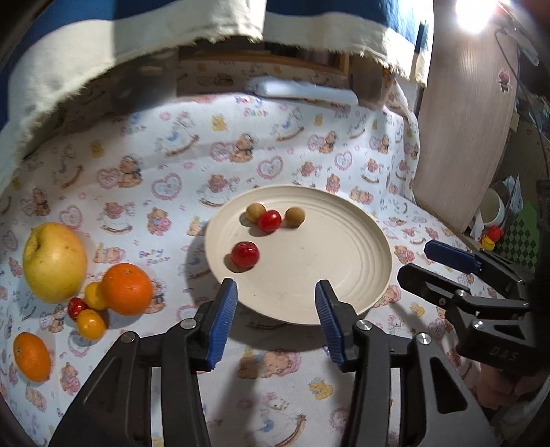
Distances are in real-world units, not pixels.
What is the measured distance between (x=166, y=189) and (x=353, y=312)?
22.1 cm

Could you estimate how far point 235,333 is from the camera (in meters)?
0.154

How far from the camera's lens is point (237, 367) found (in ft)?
0.434

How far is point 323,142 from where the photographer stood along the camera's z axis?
0.914 ft

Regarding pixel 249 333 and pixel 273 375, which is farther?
pixel 249 333

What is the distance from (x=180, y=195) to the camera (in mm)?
228

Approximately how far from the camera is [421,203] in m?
0.379

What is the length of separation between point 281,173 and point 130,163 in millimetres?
190

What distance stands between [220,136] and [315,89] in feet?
0.424

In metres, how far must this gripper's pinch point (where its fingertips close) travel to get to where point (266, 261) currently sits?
0.079

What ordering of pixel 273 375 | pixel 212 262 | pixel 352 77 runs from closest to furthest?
pixel 273 375, pixel 212 262, pixel 352 77

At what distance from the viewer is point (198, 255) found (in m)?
0.214

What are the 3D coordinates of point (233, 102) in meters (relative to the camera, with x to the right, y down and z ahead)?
(-0.043, -0.134, 0.191)

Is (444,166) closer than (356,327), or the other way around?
(356,327)

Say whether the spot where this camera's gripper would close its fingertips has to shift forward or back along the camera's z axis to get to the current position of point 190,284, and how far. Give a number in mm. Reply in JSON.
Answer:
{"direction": "forward", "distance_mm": 55}

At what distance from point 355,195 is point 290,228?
0.167 metres

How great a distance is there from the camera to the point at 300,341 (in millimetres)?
153

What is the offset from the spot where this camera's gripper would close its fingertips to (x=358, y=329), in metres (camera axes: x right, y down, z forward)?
(0.033, 0.004, -0.059)

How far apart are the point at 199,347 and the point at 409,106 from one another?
1.569ft

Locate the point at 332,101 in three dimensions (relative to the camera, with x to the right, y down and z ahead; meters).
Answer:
(0.075, -0.164, 0.227)

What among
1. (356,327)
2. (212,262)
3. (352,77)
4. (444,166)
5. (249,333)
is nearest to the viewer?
(356,327)

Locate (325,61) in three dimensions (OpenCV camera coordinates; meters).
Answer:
(0.119, -0.386, 0.359)

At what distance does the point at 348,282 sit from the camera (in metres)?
0.197

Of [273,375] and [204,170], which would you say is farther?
[204,170]

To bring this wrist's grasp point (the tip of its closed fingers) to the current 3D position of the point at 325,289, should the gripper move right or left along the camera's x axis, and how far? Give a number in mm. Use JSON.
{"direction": "right", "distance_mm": 27}

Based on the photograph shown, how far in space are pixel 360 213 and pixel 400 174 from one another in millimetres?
242

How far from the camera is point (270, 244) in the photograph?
22.7 cm
